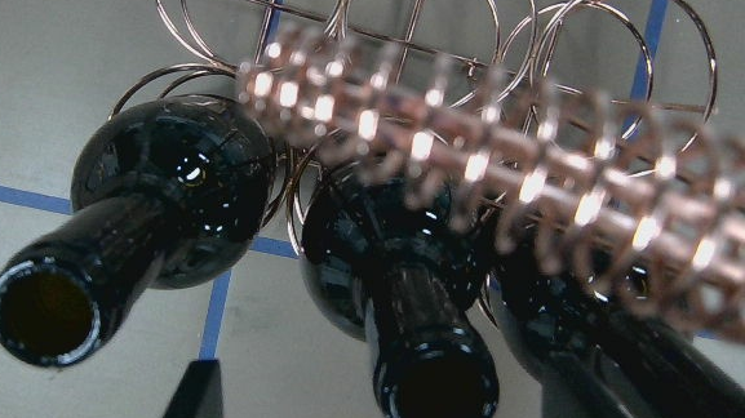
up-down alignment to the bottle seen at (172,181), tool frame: 4.7cm up.
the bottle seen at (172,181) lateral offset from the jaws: 6.6cm left.
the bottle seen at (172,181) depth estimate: 19.7cm.
